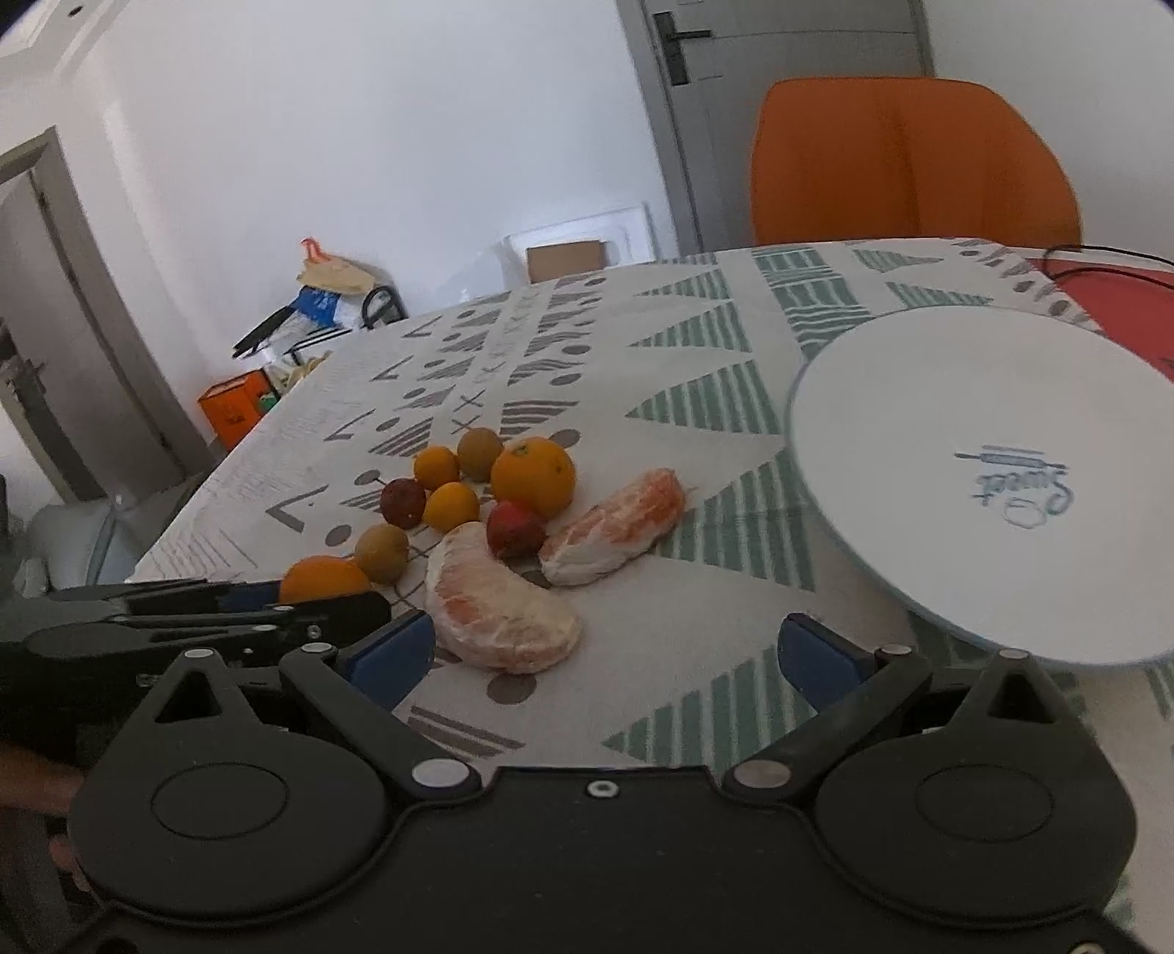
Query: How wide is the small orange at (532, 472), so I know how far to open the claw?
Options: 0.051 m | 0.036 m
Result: 0.036 m
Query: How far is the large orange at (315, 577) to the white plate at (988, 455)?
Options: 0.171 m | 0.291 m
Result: 0.291 m
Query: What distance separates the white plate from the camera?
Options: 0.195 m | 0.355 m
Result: 0.195 m
